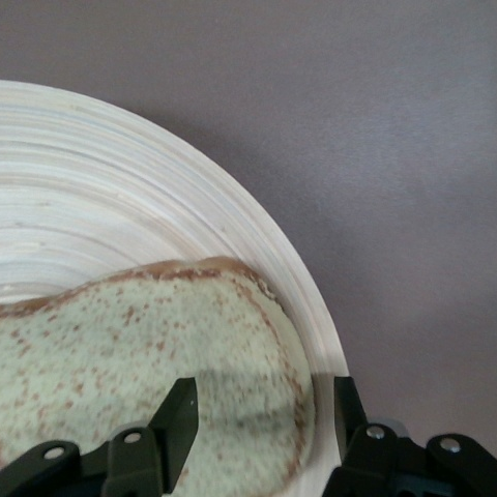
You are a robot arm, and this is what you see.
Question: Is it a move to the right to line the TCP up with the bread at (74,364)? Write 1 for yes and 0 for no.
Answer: 0

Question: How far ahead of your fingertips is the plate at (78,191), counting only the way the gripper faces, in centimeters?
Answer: 0.9 cm

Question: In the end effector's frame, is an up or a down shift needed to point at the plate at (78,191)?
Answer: up

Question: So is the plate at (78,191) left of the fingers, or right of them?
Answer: left

